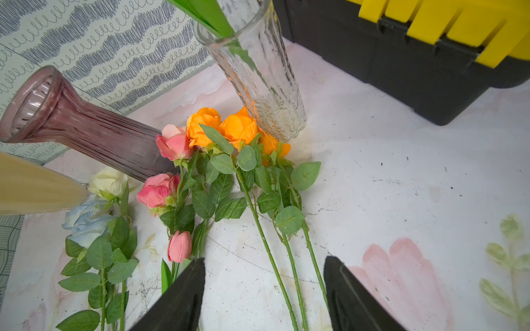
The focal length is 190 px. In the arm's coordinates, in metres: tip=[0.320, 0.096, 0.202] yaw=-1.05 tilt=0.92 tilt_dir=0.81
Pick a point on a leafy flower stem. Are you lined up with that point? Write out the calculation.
Leafy flower stem: at (124, 283)
Spot straight below the gripper: (309, 255)
Offset right in the image ≈ -0.354 m
Offset up in the image ≈ -0.052 m
Image right, in the arm's axes = (cos(yaw), sin(yaw)) = (cos(-1.05), sin(-1.05)) = (0.498, -0.867)
Image up, in the arm's axes = (-sin(yaw), cos(yaw)) = (0.867, 0.498)
Move = offset right × image right + offset up × image up = -0.354 × (0.498, -0.867) + (-0.052) × (0.867, 0.498) = (-0.221, 0.281) m
Target = tip + move = (0.320, 0.096) + (-0.221, 0.281) = (0.099, 0.377) m
Distance to move = √((-0.221)² + 0.281²) = 0.357 m
Lined up (within 0.02 m)? 0.357 ≥ 0.02, so no
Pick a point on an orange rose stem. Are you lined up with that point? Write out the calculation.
Orange rose stem: at (238, 171)
Spot straight below the gripper: (309, 255)
Offset right in the image ≈ -0.101 m
Offset up in the image ≈ 0.114 m
Image right, in the arm's axes = (cos(yaw), sin(yaw)) = (cos(-1.05), sin(-1.05)) = (0.498, -0.867)
Image up, in the arm's axes = (-sin(yaw), cos(yaw)) = (0.867, 0.498)
Move = offset right × image right + offset up × image up = -0.101 × (0.498, -0.867) + 0.114 × (0.867, 0.498) = (0.049, 0.144) m
Target = tip + move = (0.320, 0.096) + (0.049, 0.144) = (0.369, 0.240) m
Distance to move = √(0.049² + 0.144²) = 0.152 m
Lined up (within 0.02 m)? 0.152 ≥ 0.02, so no
